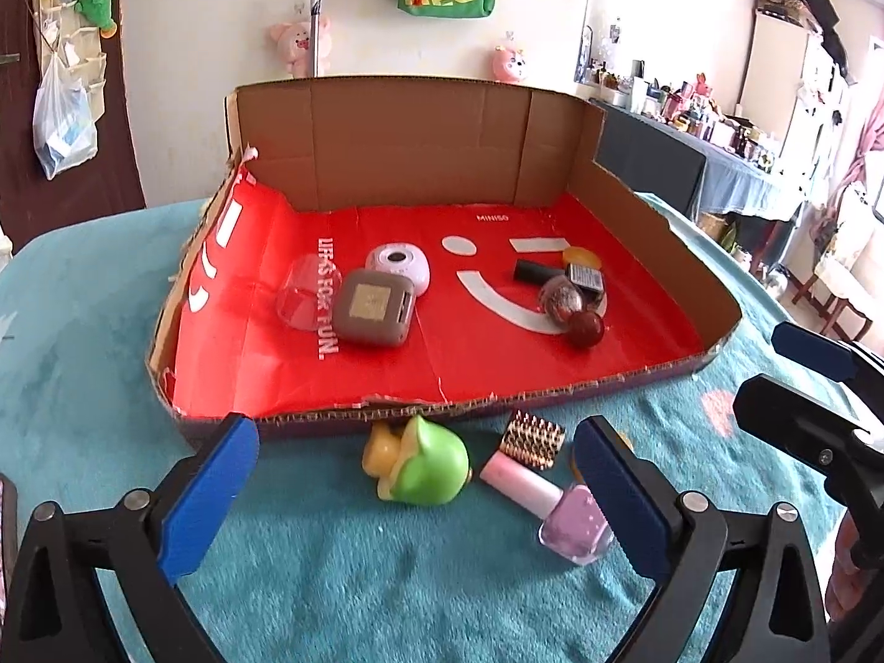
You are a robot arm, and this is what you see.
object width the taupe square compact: 0.049 meters
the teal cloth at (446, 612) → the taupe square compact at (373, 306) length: 0.176 meters
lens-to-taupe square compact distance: 0.236 meters
